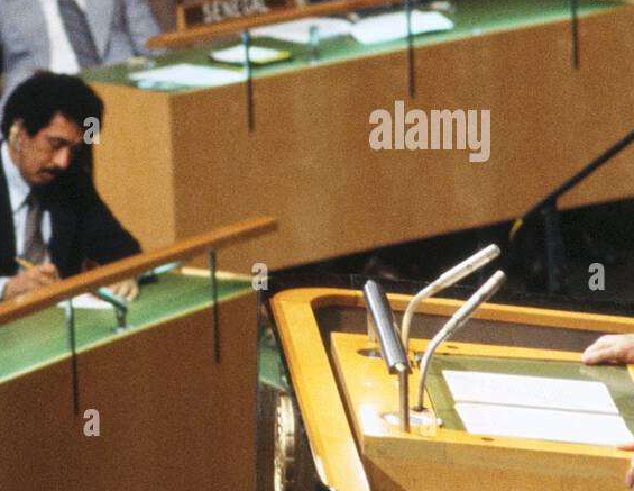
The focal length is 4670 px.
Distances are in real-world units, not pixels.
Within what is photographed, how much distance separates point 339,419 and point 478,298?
1.01 ft

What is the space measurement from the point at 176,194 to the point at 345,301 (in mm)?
6403

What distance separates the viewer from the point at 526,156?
14.5m

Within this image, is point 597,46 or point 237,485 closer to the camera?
point 237,485

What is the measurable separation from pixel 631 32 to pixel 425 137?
39.9 inches

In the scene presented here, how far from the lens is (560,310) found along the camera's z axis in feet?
22.0

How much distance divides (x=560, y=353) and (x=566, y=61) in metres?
8.14

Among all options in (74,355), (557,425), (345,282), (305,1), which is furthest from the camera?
(305,1)

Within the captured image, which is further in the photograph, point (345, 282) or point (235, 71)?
point (235, 71)

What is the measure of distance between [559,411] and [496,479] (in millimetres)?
378

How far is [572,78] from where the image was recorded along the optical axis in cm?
1464

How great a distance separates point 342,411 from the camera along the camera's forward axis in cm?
563

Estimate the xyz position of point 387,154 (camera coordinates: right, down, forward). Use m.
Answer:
(0.21, -0.27, 14.03)

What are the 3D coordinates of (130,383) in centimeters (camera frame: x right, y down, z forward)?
(-41, 31, 1035)

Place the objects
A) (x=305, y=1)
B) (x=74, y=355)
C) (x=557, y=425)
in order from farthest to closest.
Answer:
1. (x=305, y=1)
2. (x=74, y=355)
3. (x=557, y=425)

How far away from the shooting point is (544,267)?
13.9m

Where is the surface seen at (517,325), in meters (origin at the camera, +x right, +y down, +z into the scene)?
(0.29, 0.11, 6.62)

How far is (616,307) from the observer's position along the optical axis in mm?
6724

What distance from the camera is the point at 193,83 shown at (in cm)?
1327

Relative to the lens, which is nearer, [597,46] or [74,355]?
[74,355]

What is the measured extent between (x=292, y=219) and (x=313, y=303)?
23.2ft

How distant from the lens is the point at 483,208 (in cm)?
1443

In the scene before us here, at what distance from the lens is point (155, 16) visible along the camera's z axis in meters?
15.3
